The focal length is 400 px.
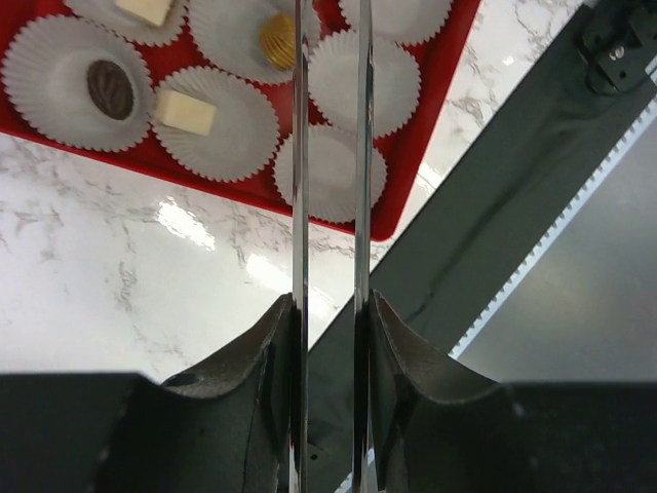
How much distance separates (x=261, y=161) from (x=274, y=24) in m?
0.09

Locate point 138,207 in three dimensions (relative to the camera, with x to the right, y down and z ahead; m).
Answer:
(-0.141, -0.029, 0.287)

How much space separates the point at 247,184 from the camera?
273 mm

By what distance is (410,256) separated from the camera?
34.6 centimetres

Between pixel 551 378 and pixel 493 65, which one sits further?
pixel 551 378

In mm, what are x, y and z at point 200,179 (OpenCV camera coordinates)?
(-87, -45, 261)

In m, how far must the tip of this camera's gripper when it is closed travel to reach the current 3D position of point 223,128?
0.17

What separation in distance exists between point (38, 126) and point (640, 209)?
0.50 m

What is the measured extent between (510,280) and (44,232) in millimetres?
383

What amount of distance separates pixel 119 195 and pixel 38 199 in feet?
0.17

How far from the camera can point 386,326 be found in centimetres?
10.8

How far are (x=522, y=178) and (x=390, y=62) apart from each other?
0.16 m

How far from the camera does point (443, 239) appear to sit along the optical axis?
349mm

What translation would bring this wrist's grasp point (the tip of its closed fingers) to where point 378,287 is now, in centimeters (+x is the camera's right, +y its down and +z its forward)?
(3.9, 1.4, 19.8)

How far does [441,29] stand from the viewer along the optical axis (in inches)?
10.74

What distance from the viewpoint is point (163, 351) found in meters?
0.32

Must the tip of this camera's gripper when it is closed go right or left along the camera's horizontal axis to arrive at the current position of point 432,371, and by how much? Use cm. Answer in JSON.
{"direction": "right", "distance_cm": 2.1}

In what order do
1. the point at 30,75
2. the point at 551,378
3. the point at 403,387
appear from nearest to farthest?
the point at 403,387 < the point at 30,75 < the point at 551,378

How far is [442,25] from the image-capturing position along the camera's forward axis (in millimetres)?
271

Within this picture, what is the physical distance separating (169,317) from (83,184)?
115mm

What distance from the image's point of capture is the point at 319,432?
1.224 ft

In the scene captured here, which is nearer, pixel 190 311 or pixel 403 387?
pixel 403 387

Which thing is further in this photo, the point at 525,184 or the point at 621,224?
the point at 621,224

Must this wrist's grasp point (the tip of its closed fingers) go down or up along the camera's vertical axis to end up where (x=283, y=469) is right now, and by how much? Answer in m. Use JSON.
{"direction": "down", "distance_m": 0.035}

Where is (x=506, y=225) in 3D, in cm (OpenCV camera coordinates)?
(15.4, -2.1, 35.9)

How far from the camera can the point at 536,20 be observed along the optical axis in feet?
1.04

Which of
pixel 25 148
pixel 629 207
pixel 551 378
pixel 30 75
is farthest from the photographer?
pixel 551 378
